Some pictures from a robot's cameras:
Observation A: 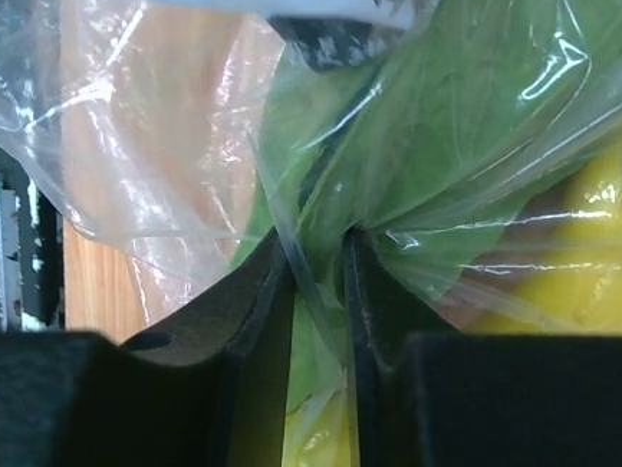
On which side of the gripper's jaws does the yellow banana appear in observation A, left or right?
right
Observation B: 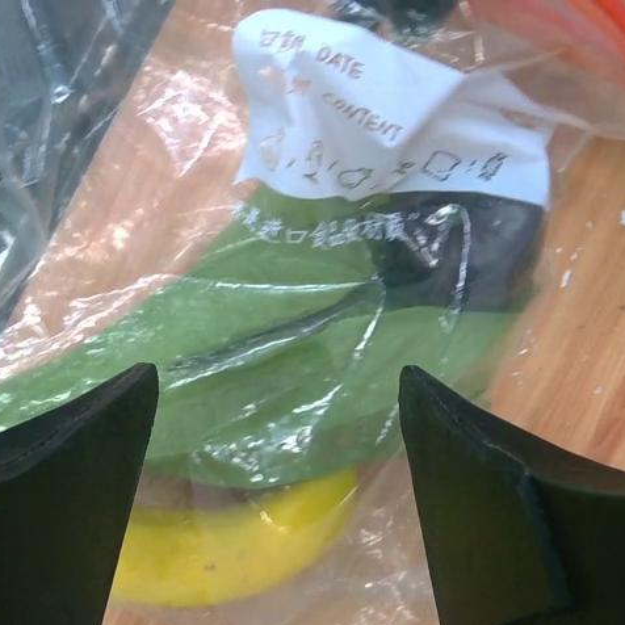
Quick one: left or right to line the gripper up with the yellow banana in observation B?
left
